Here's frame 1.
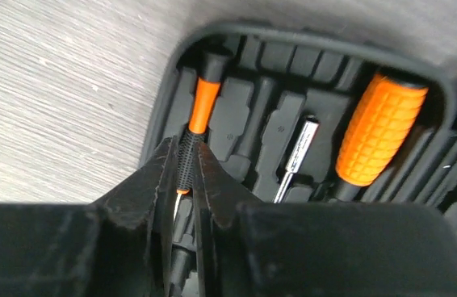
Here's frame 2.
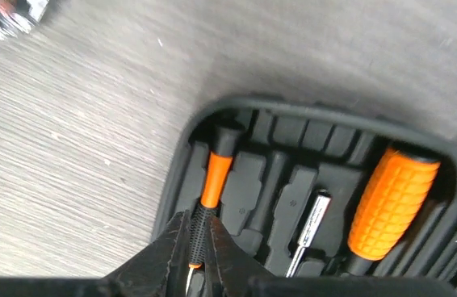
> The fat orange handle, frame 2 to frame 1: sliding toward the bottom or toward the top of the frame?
Toward the top.
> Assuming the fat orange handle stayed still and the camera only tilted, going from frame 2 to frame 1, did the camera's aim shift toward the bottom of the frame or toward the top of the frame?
Toward the bottom of the frame.
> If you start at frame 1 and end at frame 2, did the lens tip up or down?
Up.
